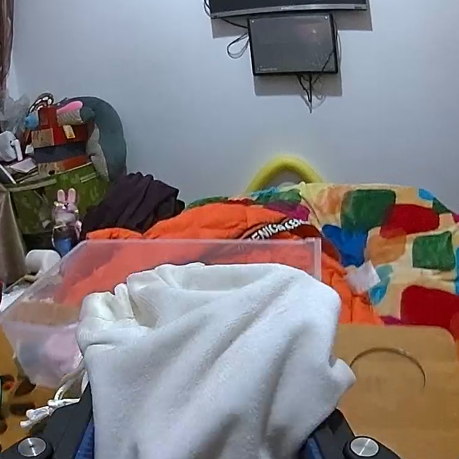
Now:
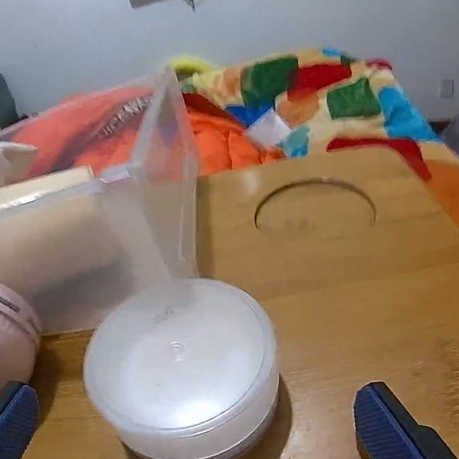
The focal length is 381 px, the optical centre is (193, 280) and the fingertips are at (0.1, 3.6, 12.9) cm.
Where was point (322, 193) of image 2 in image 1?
[395, 360]
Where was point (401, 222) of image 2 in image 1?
[439, 394]
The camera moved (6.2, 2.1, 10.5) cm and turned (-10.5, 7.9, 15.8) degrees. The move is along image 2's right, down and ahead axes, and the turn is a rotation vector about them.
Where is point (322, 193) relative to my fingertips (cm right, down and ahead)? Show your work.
In image 1: (395, 360)
Lens distortion: too large to triangulate
Depth ≈ 21.5 cm
Right of the camera ≈ 7.8 cm
Down from the camera ≈ -5.2 cm
From the fingertips = (right, down, depth) − fingertips = (7.8, -5.2, 21.5) − (0.1, 3.6, 12.9) = (7.7, -8.8, 8.6) cm
Is that point where the fingertips would close? no
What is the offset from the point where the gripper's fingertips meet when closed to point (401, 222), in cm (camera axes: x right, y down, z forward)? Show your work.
In image 1: (439, 394)
Lens distortion: too large to triangulate
Depth ≈ 17.7 cm
Right of the camera ≈ 11.0 cm
Down from the camera ≈ -3.0 cm
From the fingertips = (right, down, depth) − fingertips = (11.0, -3.0, 17.7) − (0.1, 3.6, 12.9) = (10.9, -6.6, 4.8) cm
Is that point where the fingertips would close? no
